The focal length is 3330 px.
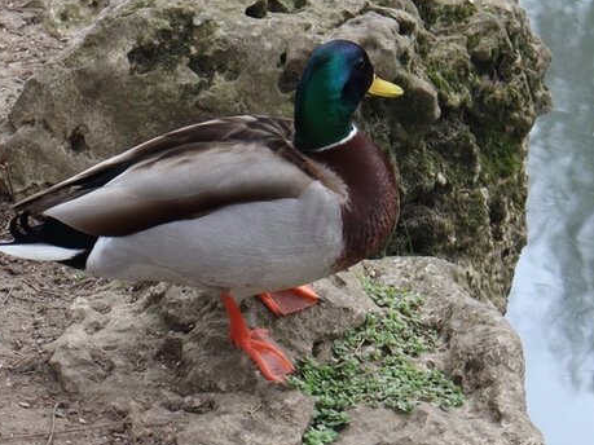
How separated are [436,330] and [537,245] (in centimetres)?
423

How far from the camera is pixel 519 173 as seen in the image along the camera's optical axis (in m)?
10.4

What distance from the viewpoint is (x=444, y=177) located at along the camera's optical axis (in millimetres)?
9655

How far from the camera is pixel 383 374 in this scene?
7.90 metres

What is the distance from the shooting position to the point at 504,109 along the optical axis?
1015 centimetres

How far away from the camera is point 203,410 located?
767cm

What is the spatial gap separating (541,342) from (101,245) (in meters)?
4.11

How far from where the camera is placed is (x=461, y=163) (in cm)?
986

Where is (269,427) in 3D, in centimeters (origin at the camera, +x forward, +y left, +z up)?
(753, 6, -46)

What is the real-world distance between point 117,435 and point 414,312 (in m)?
1.04

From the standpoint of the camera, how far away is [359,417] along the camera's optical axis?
7682 mm

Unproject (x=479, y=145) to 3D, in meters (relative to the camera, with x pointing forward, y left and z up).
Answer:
(10.13, -0.55, 0.23)

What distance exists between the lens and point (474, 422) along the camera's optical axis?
772 centimetres

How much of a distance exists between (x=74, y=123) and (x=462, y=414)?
1994mm

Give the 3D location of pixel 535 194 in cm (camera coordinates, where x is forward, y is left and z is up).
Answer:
(1303, -93, 11)

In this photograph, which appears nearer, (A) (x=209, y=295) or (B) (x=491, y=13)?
(A) (x=209, y=295)

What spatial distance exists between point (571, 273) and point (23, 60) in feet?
7.62

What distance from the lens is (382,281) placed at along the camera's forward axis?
28.0 ft

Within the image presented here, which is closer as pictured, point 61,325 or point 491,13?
point 61,325

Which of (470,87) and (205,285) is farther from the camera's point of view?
(470,87)

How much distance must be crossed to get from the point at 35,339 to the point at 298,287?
75 cm
